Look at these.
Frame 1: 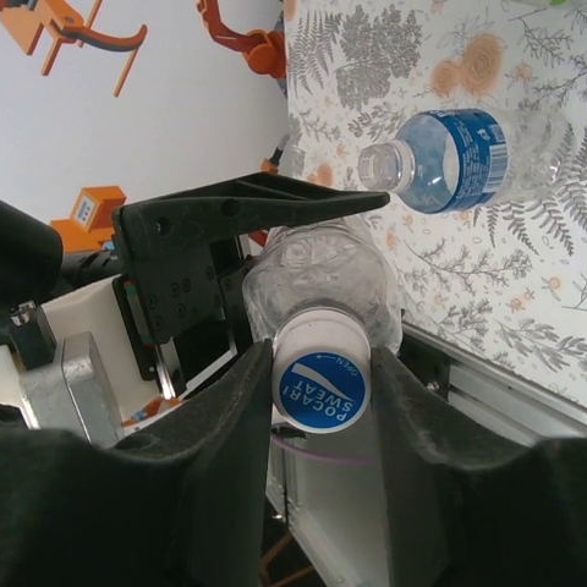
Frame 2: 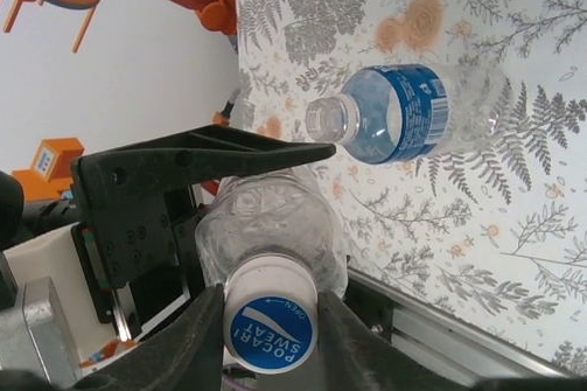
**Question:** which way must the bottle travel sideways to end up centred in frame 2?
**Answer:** left

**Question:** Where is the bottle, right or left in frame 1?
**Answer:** right

